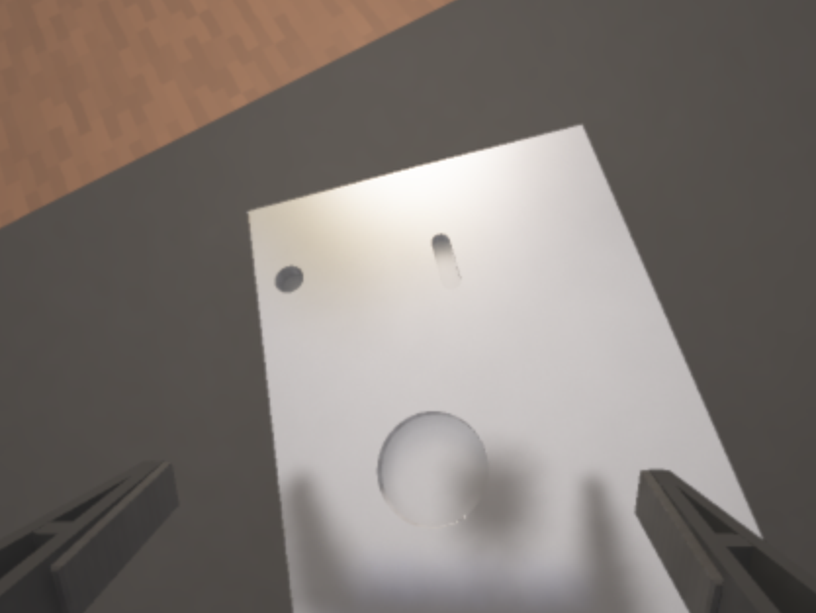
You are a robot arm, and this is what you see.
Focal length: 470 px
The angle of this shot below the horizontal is 67°.
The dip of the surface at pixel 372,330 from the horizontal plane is 0°.
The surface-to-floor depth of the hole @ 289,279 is 0.6 centimeters.
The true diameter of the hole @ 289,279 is 0.9 centimeters.
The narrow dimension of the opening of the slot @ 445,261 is 0.6 centimeters.
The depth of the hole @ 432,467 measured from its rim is 0.6 centimeters.
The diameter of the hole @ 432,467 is 3.0 centimeters.
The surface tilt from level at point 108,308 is 0°.
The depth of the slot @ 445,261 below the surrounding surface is 0.4 centimeters.
